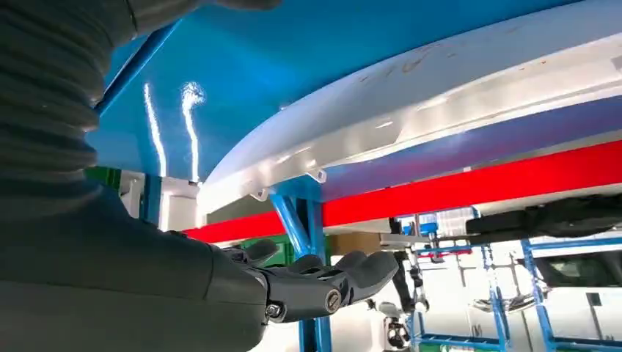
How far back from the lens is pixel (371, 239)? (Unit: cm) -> around 177 cm
